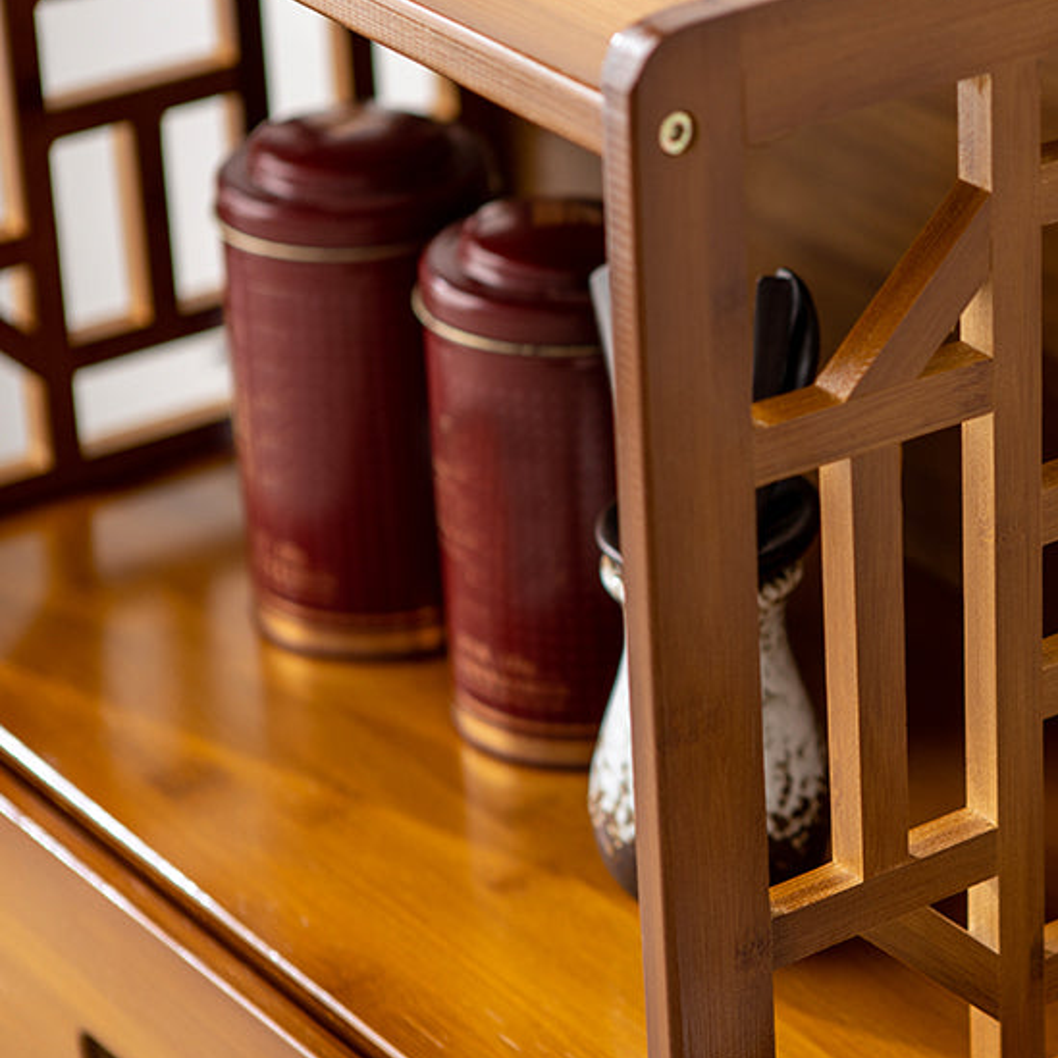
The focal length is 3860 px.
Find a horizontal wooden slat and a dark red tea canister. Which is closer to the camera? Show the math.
Horizontal wooden slat: pixel (868, 415), depth ≈ 76.9 cm
Dark red tea canister: pixel (523, 473), depth ≈ 100.4 cm
Depths: 76.9 < 100.4
Closer to the camera: horizontal wooden slat
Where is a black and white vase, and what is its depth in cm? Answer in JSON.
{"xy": [777, 714], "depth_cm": 94.9}
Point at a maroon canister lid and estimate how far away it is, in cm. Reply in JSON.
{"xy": [351, 178], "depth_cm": 105.8}
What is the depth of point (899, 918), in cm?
81.2
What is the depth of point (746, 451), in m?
0.757
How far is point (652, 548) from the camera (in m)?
0.752
